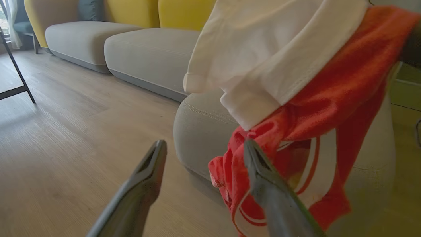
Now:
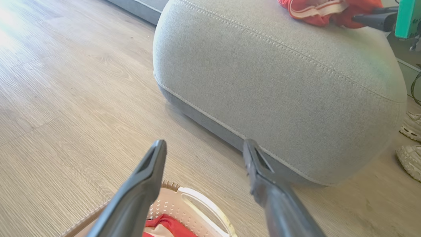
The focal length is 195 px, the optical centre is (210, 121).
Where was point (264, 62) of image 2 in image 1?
hidden
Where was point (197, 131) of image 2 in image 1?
[218, 197]
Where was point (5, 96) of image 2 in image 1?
[70, 185]
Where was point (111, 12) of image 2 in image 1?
[145, 96]
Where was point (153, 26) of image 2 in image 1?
[178, 101]
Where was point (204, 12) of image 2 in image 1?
[204, 113]
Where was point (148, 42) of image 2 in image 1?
[174, 117]
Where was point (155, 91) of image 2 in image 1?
[181, 163]
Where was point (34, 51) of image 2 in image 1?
[90, 142]
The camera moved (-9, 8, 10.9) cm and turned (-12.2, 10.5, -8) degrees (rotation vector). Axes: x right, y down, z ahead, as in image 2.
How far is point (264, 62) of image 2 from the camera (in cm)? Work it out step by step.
Same point in image 1: hidden, so can't triangulate
Estimated depth ≈ 36.8 cm
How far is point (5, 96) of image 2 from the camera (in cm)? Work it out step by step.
Same point in image 1: (70, 185)
Lens distortion: too large to triangulate
Estimated depth ≈ 53.3 cm
